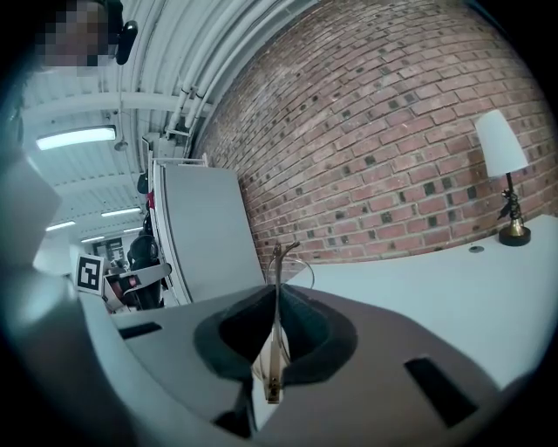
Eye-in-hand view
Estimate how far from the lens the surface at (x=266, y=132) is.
around 29.6 in
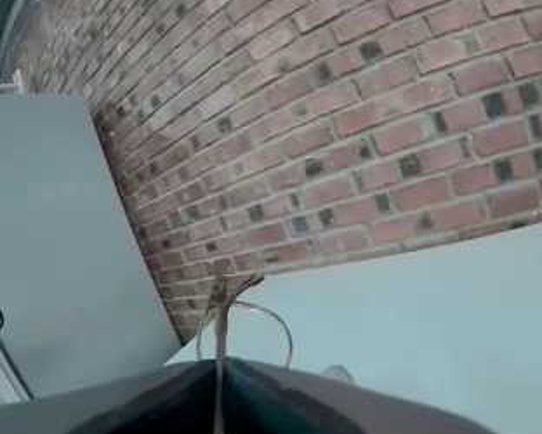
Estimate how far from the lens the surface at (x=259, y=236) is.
around 26.2 in
